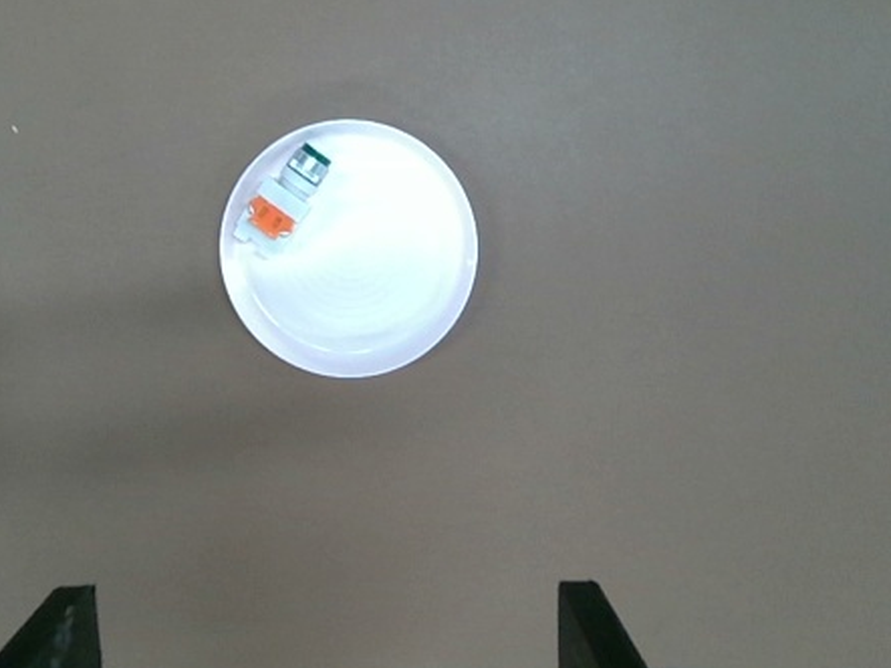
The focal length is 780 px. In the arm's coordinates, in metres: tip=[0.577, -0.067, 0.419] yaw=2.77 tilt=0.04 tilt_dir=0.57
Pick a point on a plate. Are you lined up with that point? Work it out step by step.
Plate: pixel (386, 303)
Where the gripper would land: (372, 310)
Error right in the picture ~ 0.010 m
Error up in the picture ~ 0.006 m
Picture right, in the arm's axes = (cos(yaw), sin(yaw)) = (cos(2.77), sin(2.77)) = (-0.932, 0.363)
Picture up, in the arm's axes = (-sin(yaw), cos(yaw)) = (-0.363, -0.932)
Move = error right * picture right + error up * picture up = 0.010 * (-0.932, 0.363) + 0.006 * (-0.363, -0.932) = (-0.011, -0.002) m
Goal = tip + move = (0.577, -0.067) + (-0.011, -0.002) = (0.566, -0.069) m
Distance to move = sqrt((-0.011)**2 + (-0.002)**2) = 0.011 m
Lined up (within 0.02 m)? 0.011 < 0.02, so yes
